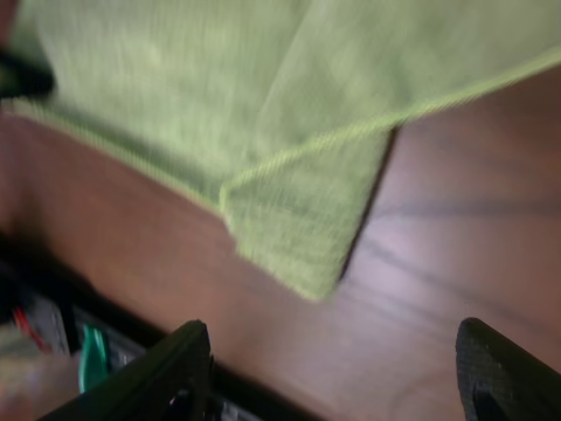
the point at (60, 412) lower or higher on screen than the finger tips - lower
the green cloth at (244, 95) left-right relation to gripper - left
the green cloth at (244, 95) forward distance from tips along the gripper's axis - 5.3 inches
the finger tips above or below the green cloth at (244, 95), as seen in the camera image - below
